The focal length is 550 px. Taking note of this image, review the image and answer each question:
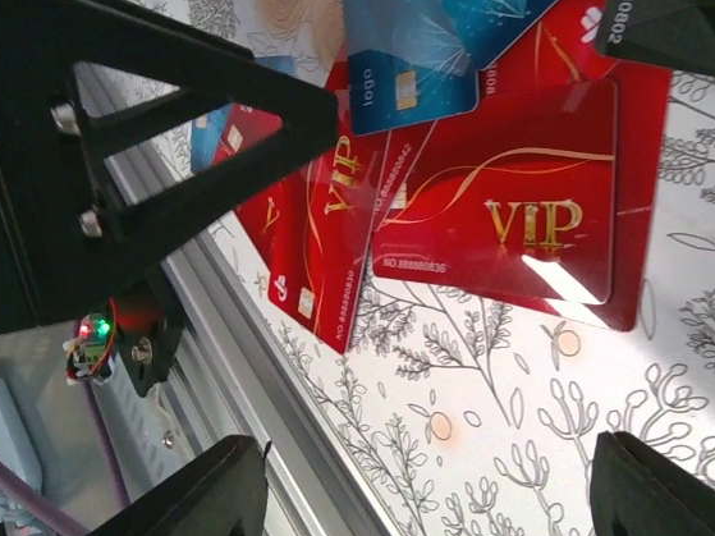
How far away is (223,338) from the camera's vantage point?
0.891ft

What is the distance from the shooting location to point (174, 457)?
0.31 meters

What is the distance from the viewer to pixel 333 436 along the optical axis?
0.22 m

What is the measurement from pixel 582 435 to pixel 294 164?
0.10 metres

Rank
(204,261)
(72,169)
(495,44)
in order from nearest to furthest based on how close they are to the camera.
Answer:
(72,169)
(495,44)
(204,261)

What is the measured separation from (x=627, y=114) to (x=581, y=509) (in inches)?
3.96

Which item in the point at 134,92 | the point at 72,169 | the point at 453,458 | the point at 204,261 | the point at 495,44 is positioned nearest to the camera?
the point at 72,169

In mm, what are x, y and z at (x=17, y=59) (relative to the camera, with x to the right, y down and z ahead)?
(-58, -36, 101)

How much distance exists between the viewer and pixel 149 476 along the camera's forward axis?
345 mm

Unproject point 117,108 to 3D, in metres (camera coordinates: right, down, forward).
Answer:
(-0.147, -0.099, 0.359)

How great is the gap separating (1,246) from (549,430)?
0.13m

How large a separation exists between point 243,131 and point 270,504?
0.17m

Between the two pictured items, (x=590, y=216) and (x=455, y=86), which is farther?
(x=455, y=86)

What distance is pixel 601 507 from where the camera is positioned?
9.1cm

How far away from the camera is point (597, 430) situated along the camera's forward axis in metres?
0.13

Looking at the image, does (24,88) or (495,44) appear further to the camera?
(495,44)

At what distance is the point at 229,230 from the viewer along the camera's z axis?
26.4cm

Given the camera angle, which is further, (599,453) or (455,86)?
(455,86)

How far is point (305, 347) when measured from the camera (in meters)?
0.23

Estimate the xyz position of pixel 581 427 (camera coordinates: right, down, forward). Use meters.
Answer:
(0.058, 0.041, 0.136)

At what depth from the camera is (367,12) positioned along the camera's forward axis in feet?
0.59

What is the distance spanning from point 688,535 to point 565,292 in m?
0.08

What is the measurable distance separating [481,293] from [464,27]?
75mm
